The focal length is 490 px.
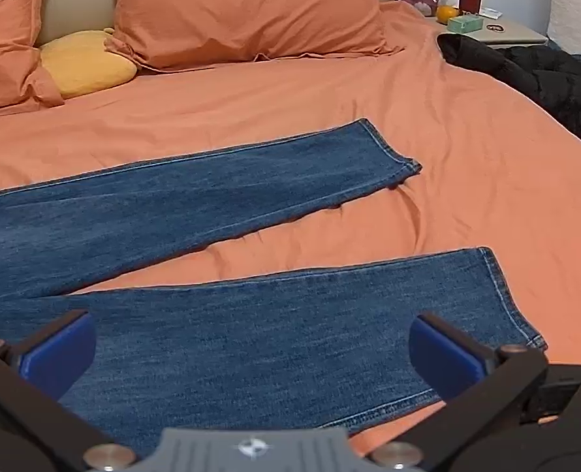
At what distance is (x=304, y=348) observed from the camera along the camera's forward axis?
1.698ft

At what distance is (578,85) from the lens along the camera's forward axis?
118.7cm

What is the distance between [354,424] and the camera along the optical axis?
0.45 metres

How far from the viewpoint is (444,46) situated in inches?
44.12

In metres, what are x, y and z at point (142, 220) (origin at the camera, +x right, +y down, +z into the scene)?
(-0.206, -0.021, 0.653)

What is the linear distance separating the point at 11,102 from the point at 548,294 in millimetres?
1075

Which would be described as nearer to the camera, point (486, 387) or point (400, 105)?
point (486, 387)

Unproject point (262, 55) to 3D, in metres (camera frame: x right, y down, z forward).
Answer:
(-0.064, -0.432, 1.104)

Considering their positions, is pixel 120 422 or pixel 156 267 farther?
pixel 156 267

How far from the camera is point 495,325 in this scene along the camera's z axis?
1.809 ft

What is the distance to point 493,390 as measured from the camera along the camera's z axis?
7.7cm

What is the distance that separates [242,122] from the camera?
2.788 feet

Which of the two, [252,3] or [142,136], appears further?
[252,3]

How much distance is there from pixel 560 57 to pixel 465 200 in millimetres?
924

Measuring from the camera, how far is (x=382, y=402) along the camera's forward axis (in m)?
0.46

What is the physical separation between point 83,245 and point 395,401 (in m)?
0.45

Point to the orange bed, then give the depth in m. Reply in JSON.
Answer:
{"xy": [555, 230], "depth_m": 0.679}

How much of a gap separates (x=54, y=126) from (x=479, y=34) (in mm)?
1290
